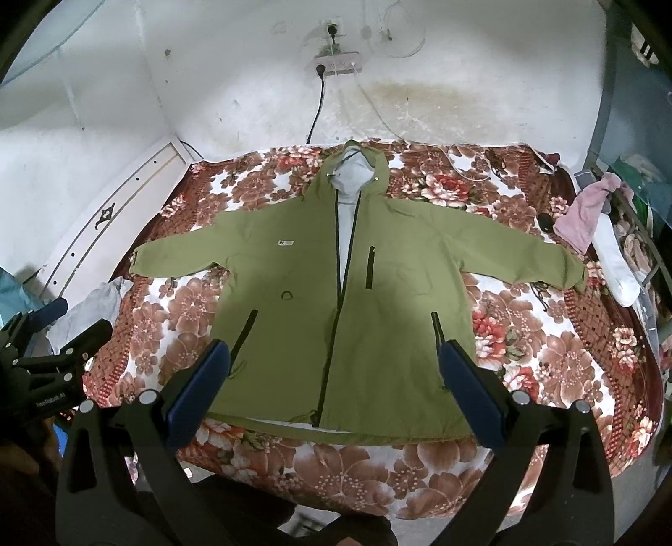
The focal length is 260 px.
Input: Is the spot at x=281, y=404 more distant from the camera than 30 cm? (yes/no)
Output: Yes.
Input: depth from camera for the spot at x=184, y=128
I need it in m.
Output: Roughly 1.063 m.
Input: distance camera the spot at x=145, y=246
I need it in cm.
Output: About 85.5 cm.
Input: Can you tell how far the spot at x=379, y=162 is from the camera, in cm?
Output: I'd say 90.7 cm.
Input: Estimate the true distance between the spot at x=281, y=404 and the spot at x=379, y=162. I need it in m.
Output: About 0.859 m.
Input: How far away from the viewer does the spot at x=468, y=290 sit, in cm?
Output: The depth is 61.0 cm.
